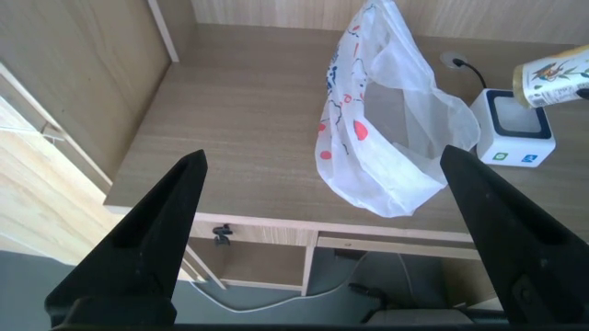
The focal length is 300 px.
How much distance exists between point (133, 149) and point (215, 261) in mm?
478

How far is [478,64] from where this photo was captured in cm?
59.7

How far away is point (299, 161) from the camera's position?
462 mm

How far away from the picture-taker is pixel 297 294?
0.993 meters

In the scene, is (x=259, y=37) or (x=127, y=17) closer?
(x=127, y=17)

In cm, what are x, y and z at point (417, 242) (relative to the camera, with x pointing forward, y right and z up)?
(47.5, 19.5, -11.3)

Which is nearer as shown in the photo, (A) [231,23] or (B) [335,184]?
(B) [335,184]

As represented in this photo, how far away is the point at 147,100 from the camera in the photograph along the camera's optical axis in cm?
53.8

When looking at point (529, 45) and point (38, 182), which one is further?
point (529, 45)

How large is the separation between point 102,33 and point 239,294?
2.740 ft

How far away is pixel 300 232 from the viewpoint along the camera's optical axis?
0.482 meters

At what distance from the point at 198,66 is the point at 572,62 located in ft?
1.869

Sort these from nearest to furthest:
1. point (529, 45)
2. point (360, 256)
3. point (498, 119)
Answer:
point (498, 119) < point (529, 45) < point (360, 256)

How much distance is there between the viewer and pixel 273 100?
1.755 feet

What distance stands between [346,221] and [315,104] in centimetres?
22.7

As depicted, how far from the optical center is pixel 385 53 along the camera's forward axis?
0.525 metres

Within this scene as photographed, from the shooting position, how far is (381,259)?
106.4 cm

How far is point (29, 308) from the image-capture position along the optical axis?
1.019 meters

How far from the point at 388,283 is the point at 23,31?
1.064m

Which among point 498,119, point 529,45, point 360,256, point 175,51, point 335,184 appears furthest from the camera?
point 360,256

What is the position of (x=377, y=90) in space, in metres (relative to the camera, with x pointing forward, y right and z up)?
(0.533, 0.149, 0.142)

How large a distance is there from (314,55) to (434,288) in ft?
2.817

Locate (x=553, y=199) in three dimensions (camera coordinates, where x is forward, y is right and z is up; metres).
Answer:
(0.439, 0.380, -0.042)
